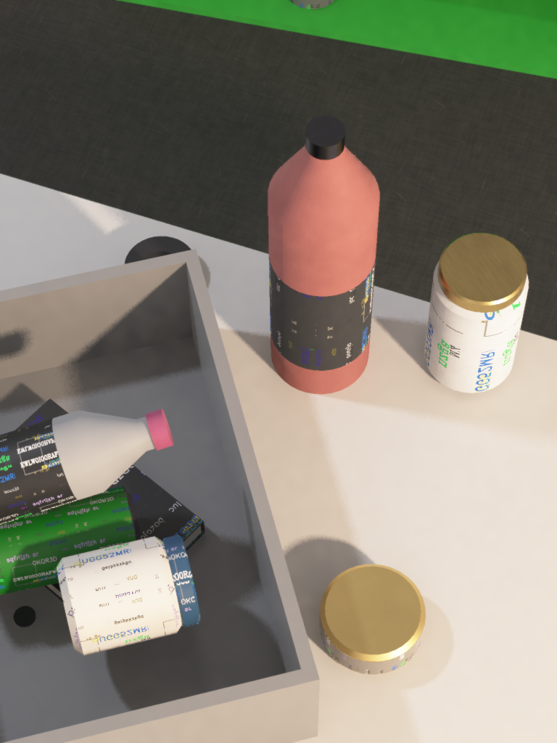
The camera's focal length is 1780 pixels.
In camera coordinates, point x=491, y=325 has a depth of 1.48 meters.
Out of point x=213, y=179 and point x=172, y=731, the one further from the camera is point x=213, y=179.
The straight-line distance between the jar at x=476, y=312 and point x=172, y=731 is 0.42 meters.
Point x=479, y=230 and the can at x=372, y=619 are 1.35 meters apart.
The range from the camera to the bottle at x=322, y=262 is 1.40 meters.
